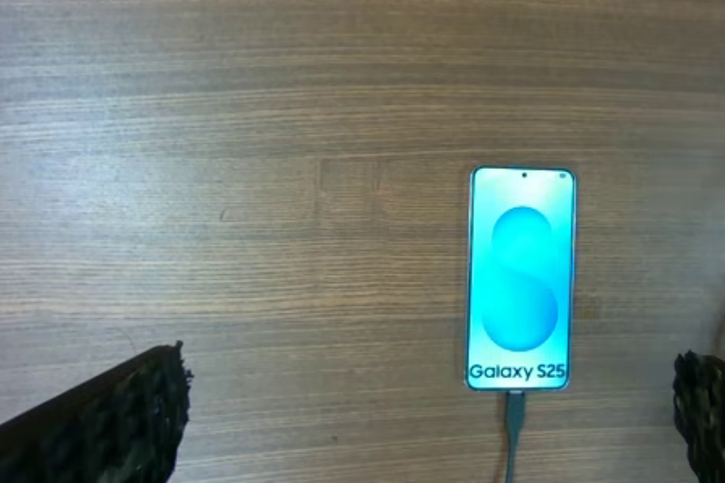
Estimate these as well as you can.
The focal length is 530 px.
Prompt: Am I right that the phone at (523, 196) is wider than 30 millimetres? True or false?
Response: True.

